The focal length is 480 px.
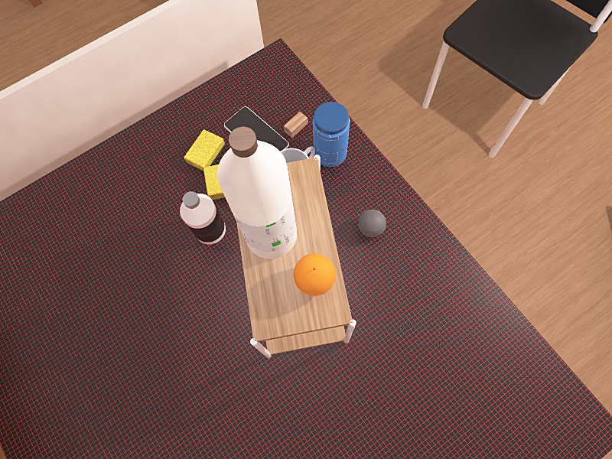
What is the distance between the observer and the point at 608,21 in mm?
2376

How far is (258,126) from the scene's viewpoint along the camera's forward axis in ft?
3.736

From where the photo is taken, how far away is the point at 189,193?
0.906 metres

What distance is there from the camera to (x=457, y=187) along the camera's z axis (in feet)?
6.867

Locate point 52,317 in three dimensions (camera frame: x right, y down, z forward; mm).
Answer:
(-533, 184, 1005)

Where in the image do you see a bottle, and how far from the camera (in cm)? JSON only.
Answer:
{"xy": [202, 217], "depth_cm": 93.1}

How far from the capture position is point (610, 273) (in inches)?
76.32

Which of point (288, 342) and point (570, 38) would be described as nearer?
point (288, 342)

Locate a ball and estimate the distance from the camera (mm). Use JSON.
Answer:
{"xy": [372, 222], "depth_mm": 992}

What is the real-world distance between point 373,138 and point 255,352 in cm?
145.5

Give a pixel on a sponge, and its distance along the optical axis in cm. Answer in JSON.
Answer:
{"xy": [204, 150], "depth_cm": 109.8}

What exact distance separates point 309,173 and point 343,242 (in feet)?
0.789

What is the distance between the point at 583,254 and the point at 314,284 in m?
1.681

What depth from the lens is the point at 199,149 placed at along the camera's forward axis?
1.099m

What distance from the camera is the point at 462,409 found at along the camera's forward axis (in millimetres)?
916

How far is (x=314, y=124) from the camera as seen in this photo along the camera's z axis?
988mm

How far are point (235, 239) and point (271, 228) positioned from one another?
0.396 m

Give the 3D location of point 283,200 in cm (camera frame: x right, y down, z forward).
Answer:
(-2.9, -3.7, 62.1)

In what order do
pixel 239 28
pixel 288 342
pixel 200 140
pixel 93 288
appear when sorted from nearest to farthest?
pixel 288 342
pixel 93 288
pixel 200 140
pixel 239 28

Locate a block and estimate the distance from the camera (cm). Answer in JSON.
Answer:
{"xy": [295, 125], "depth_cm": 111.4}
